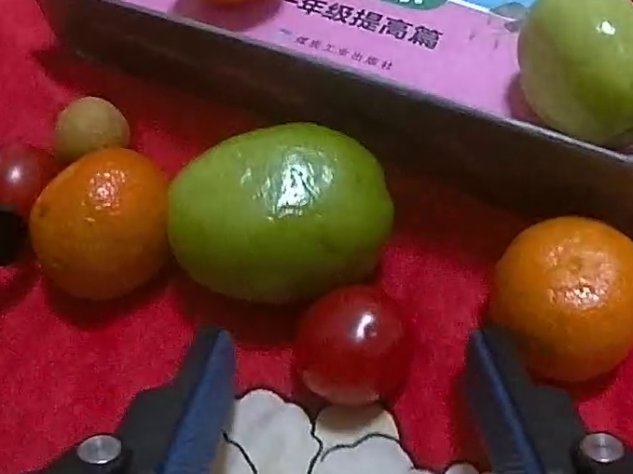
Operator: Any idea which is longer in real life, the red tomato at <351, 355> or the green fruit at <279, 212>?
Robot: the green fruit
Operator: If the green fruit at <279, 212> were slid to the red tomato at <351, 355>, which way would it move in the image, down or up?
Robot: down
